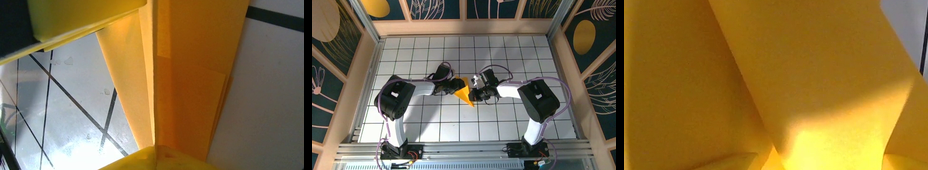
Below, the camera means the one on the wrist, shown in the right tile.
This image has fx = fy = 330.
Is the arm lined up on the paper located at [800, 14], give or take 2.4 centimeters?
no
